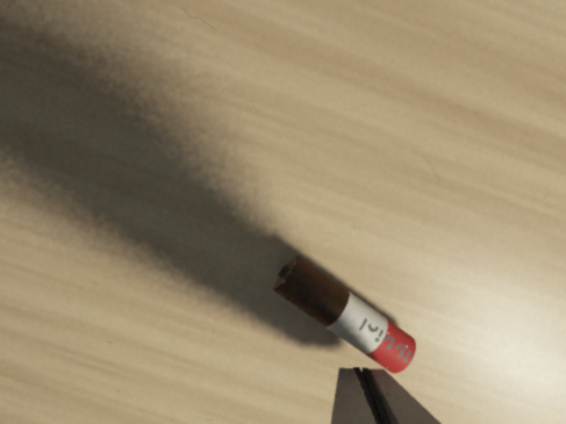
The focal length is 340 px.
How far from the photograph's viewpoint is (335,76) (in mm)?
109

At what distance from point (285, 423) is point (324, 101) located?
0.394 feet

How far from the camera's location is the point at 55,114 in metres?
0.11

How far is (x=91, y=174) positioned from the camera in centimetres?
11.6

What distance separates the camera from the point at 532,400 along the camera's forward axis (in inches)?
4.93

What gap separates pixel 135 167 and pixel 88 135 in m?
0.02

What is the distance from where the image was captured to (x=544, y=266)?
117 mm

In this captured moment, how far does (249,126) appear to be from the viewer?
0.11 metres

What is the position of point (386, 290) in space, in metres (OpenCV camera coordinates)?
(0.037, 0.028, 0.120)

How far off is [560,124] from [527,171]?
17 mm

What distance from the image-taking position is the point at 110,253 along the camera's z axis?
12.1cm

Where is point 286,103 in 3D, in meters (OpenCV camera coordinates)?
(0.001, -0.035, 0.111)

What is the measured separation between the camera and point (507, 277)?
0.387ft

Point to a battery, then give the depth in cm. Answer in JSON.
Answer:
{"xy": [345, 315], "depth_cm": 10.7}

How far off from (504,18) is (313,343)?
0.403ft
